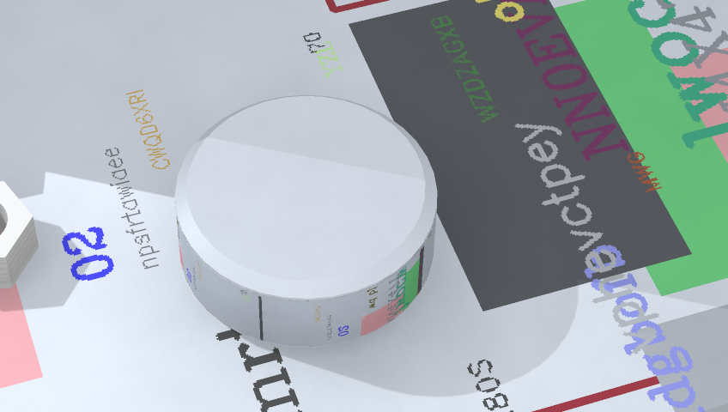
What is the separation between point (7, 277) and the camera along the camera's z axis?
0.642m

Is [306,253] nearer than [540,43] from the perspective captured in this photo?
Yes

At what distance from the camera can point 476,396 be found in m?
0.623

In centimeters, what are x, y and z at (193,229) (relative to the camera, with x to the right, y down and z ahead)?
(-5.4, 0.7, 62.1)

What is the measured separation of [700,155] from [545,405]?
0.397 feet

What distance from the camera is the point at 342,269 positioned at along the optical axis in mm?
610

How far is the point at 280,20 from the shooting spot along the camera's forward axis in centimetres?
72.6

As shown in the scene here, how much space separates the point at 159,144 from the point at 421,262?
11.4 cm

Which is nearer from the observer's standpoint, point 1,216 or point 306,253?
point 306,253

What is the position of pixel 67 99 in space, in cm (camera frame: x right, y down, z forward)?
(-10.6, -3.8, 69.9)

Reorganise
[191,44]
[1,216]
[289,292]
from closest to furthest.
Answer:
1. [289,292]
2. [1,216]
3. [191,44]

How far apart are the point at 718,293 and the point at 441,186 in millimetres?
101

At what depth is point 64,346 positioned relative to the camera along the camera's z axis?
63.2 cm

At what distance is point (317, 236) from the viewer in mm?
618

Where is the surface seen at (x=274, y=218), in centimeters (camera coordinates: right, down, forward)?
(-2.9, 0.4, 62.2)

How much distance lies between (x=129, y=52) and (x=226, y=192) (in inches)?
4.25

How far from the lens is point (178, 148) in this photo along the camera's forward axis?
2.249 feet

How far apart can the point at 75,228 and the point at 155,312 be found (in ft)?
0.148

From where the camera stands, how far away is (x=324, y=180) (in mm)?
632

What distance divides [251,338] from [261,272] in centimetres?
3.5

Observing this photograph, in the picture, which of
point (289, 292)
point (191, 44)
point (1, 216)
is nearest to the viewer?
point (289, 292)

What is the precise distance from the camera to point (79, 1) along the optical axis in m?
0.730

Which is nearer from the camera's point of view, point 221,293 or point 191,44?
point 221,293
